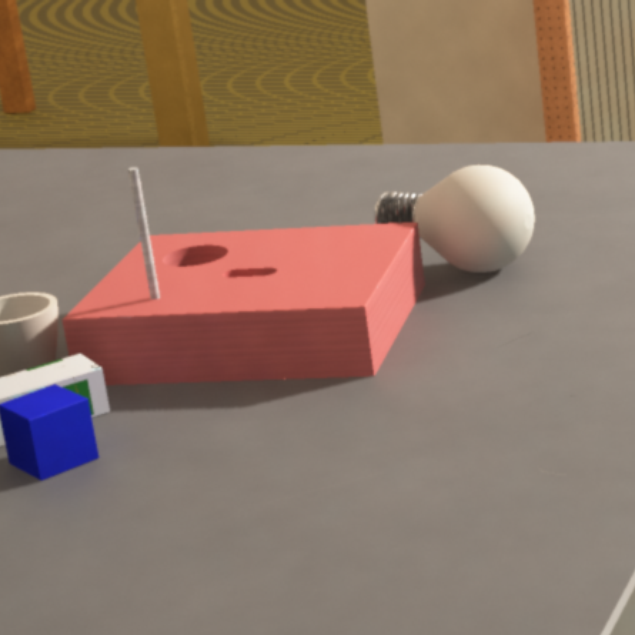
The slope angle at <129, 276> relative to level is 0 deg.
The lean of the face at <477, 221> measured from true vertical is 15 deg.
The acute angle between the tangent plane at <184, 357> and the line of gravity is 0 deg.
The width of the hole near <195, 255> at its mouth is 3.5 centimeters.
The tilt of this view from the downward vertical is 71 deg.
